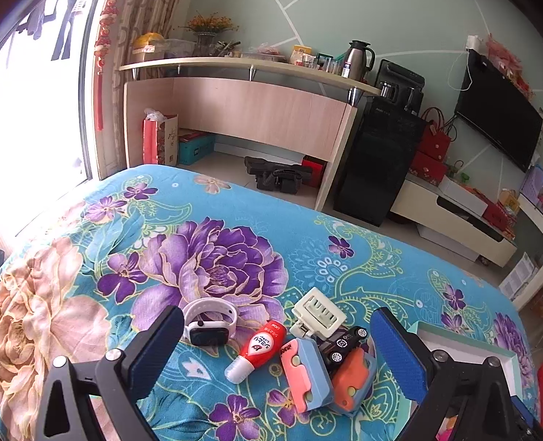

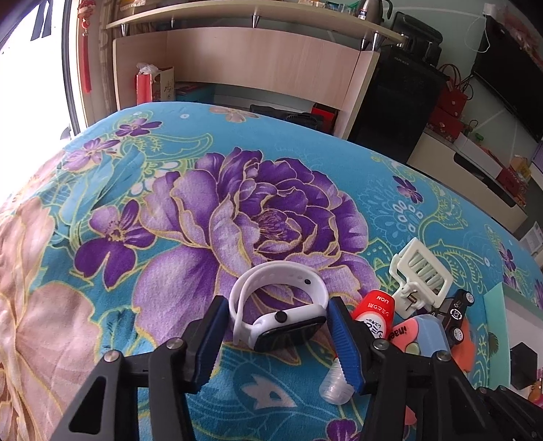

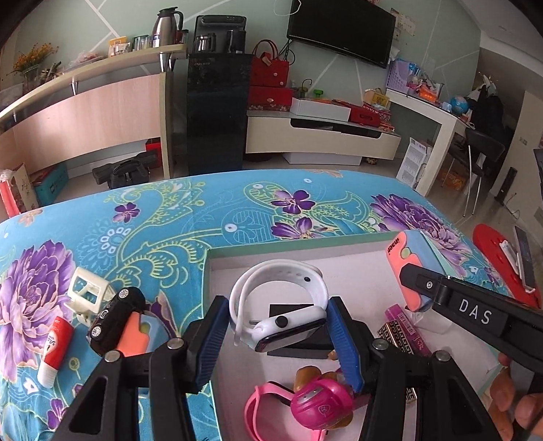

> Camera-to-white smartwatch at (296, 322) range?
around 0.094 metres
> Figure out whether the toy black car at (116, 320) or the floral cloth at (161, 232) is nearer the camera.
the toy black car
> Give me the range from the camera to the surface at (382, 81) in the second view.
around 0.834 metres
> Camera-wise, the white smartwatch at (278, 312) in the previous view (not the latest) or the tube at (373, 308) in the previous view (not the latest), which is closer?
the white smartwatch
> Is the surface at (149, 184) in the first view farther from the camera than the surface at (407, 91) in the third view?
no
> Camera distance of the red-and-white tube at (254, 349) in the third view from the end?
around 0.177 metres
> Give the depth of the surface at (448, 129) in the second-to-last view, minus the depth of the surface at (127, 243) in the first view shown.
0.730 metres
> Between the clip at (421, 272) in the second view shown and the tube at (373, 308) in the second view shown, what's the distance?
around 0.055 metres
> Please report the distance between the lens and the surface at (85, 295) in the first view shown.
around 0.183 metres
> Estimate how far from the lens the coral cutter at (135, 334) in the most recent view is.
around 0.140 metres
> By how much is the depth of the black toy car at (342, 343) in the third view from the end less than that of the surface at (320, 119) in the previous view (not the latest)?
0.992 metres
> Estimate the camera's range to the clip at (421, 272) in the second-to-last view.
around 0.136 metres
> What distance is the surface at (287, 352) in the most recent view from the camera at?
around 0.149 metres
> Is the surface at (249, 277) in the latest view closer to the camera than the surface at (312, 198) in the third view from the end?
yes
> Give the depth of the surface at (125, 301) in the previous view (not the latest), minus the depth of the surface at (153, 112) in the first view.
-1.000 metres
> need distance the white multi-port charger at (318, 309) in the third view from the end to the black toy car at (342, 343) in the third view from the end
around 0.045 metres
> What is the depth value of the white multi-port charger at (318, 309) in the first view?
around 0.218 metres
